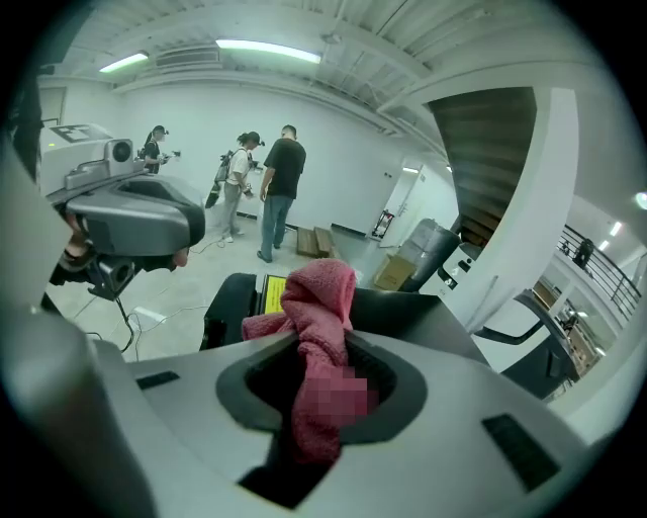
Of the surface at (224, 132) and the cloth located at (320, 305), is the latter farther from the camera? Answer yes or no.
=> No.
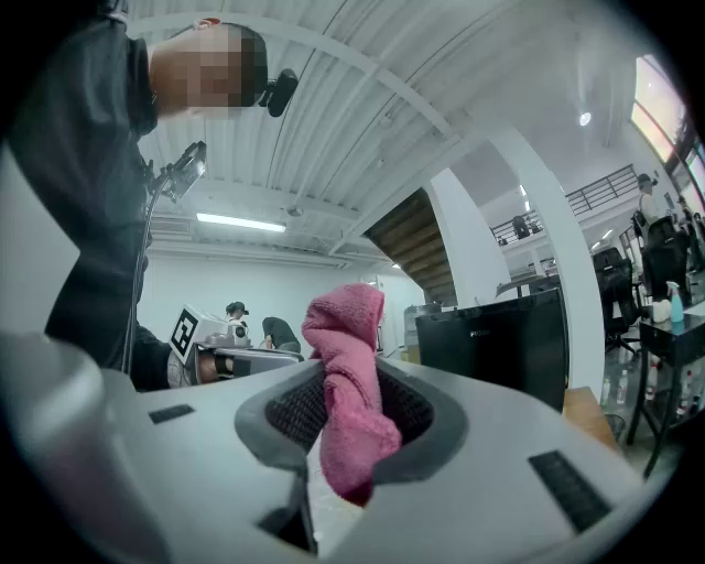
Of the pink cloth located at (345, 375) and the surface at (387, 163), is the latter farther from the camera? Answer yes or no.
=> Yes.
